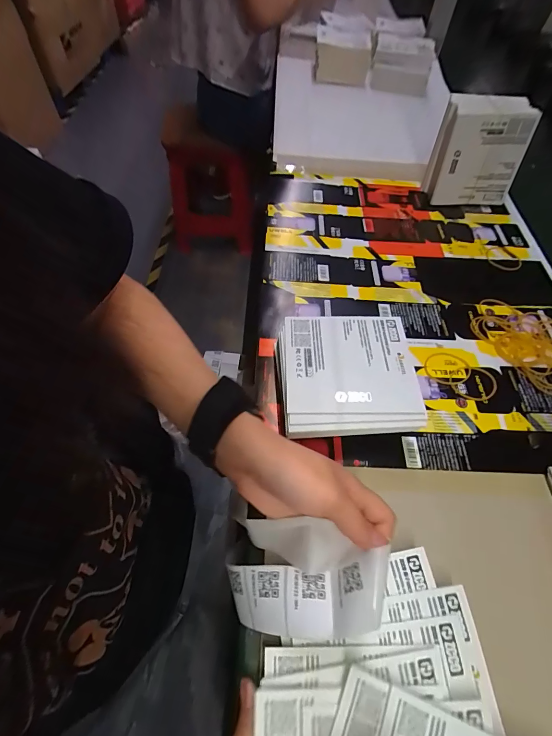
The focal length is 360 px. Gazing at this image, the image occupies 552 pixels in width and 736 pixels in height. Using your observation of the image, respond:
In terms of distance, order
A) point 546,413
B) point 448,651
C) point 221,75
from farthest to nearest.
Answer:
point 221,75 > point 546,413 > point 448,651

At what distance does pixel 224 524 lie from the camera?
0.42m

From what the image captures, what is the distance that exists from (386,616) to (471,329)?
1.075ft

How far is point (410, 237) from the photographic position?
0.54m

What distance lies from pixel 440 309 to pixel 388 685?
37.9cm

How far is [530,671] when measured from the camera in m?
0.32

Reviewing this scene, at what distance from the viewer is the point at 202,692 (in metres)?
0.34

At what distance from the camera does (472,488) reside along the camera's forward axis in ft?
1.07

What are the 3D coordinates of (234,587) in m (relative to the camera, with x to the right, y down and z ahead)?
(-0.031, 0.162, 0.264)

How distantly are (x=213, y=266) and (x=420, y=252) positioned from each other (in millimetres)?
1398

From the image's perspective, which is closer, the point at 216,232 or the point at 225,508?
the point at 225,508

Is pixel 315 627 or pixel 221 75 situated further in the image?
pixel 221 75

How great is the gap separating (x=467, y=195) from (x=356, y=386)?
1.445 ft

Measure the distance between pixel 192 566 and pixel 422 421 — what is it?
0.28 m

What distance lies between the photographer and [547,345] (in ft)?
1.36

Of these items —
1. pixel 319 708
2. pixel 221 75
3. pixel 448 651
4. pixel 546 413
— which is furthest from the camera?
pixel 221 75

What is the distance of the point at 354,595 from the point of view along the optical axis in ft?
0.73

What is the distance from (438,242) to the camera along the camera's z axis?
52.3cm

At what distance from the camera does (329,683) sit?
0.23 meters

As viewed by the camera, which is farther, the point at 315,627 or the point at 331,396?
the point at 331,396

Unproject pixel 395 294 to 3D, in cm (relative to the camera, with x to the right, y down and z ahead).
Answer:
(15.5, -9.5, 46.2)

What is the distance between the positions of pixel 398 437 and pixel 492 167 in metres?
0.45

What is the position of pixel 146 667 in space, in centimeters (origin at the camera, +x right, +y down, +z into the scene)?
(-12.7, 29.3, 34.9)
